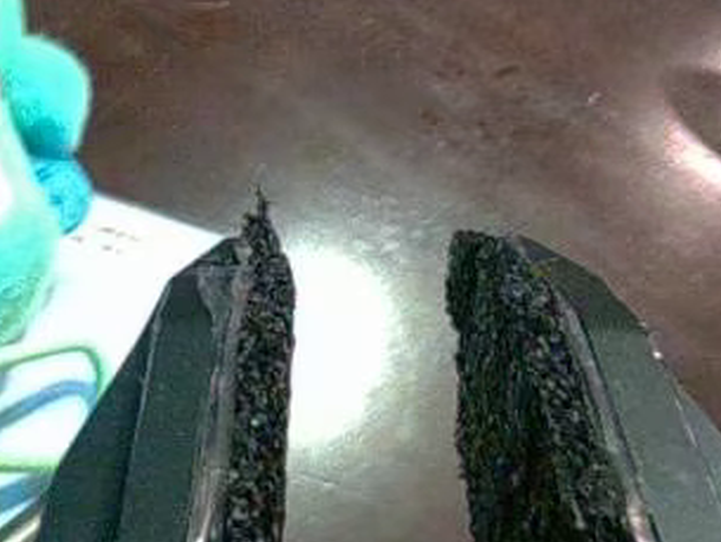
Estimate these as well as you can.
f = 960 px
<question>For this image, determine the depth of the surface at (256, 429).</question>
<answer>82 mm</answer>
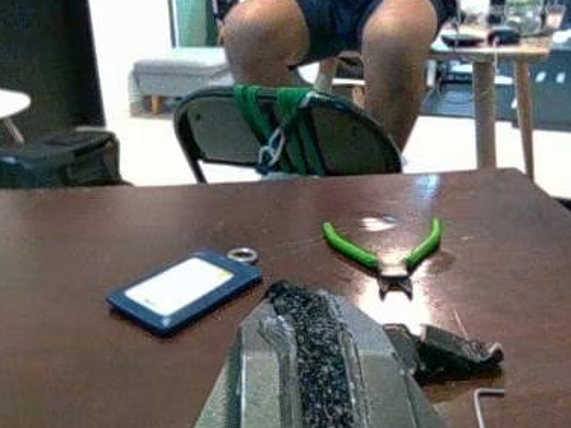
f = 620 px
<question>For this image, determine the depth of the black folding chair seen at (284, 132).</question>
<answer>1065 mm</answer>
